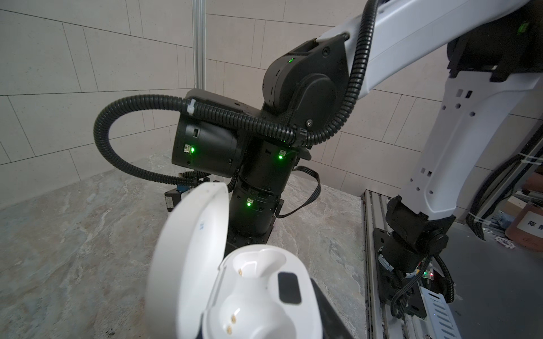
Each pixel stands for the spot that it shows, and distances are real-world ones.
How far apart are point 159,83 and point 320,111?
2.209ft

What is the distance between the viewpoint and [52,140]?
45.1 cm

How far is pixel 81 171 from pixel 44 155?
84 millimetres

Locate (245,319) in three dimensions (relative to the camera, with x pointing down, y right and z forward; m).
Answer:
(0.043, -0.006, 0.061)

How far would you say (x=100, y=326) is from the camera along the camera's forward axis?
24.2cm

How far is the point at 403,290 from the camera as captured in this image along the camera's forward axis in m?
0.340

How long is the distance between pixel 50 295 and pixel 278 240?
1.208 ft

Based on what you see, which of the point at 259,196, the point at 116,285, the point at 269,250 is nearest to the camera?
the point at 269,250

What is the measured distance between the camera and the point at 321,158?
0.712 m

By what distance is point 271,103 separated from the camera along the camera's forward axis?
178mm

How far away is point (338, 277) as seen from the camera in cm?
37.2

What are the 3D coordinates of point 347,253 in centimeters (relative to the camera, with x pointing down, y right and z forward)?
(16.1, 18.9, 42.7)

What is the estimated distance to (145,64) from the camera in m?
0.586

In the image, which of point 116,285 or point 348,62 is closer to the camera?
point 348,62

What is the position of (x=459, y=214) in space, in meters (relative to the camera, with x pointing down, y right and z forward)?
(0.111, 0.619, 0.599)

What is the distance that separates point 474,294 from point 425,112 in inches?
16.59

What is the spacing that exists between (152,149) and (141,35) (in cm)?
33.1

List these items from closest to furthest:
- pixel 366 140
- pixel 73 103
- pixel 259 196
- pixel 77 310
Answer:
pixel 259 196, pixel 77 310, pixel 73 103, pixel 366 140

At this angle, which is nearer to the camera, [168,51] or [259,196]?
[259,196]

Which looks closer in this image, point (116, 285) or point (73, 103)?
point (116, 285)

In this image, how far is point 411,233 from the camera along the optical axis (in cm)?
34.6

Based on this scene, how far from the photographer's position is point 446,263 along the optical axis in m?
0.441

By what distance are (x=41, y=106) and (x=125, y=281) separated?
42.3cm
